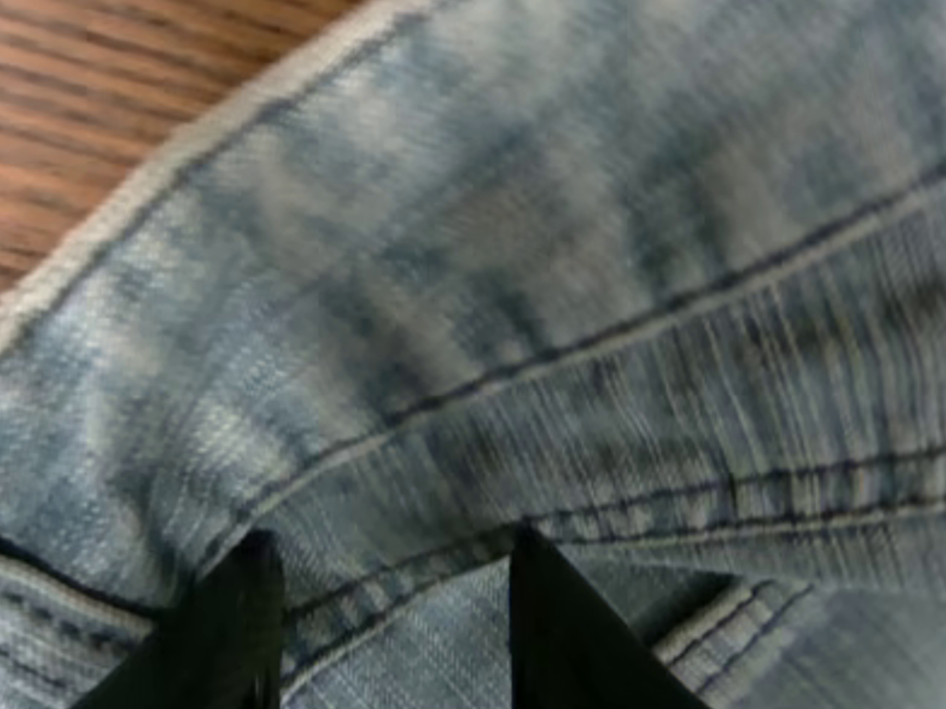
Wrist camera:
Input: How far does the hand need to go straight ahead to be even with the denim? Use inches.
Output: It's 0.8 inches.
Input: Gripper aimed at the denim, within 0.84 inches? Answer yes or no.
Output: no
